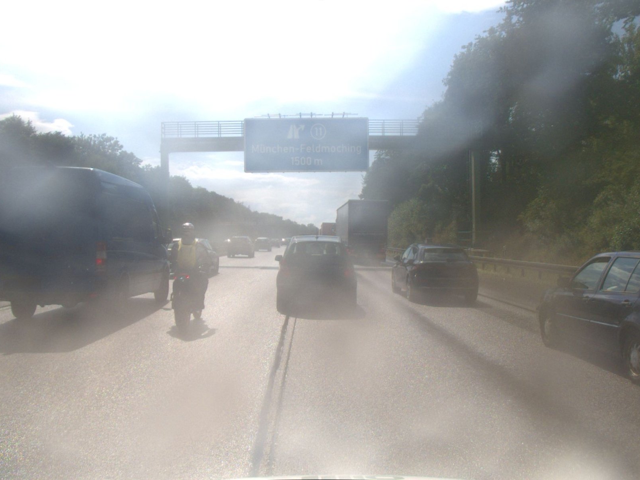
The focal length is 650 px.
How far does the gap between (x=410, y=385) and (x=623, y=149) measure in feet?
92.3

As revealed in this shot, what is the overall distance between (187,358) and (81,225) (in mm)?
3793

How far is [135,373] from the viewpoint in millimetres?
7280

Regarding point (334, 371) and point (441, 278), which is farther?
point (441, 278)

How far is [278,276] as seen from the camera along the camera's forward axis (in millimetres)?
13396

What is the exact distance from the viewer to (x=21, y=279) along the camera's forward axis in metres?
10.8

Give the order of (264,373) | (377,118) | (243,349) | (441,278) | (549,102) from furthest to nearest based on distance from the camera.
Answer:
(549,102)
(377,118)
(441,278)
(243,349)
(264,373)

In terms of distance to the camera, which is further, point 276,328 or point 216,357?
point 276,328

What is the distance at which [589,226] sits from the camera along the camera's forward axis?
30156mm

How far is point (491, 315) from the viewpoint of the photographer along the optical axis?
1338 centimetres

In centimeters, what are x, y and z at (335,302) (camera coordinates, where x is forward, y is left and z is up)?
(1359, -33, -125)

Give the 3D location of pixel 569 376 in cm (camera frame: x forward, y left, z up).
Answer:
(726, -279, -146)

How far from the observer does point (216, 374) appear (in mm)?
7373

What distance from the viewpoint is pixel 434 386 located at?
688 centimetres

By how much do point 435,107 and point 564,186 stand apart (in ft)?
55.3

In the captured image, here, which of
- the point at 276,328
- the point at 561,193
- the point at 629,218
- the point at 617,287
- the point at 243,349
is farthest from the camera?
the point at 561,193

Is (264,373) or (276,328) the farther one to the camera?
(276,328)

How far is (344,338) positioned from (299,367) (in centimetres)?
228

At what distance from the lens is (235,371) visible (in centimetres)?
746

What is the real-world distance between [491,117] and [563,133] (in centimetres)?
552

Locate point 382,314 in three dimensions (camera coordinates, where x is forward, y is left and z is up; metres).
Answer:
(13.16, -1.28, -1.44)

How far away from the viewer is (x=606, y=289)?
7932 mm

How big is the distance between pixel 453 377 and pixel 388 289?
12.8 meters
